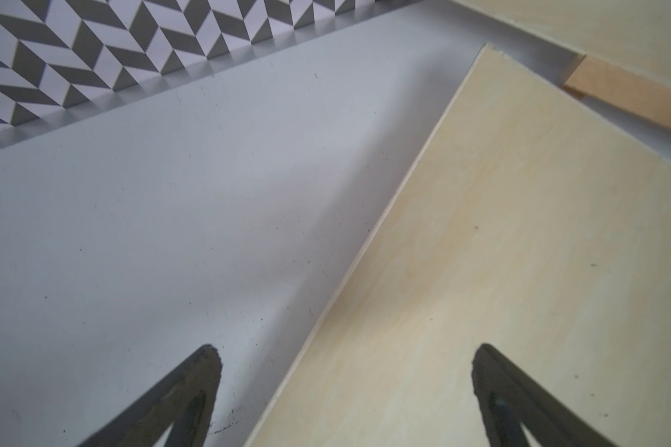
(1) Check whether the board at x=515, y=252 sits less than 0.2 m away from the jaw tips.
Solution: Yes
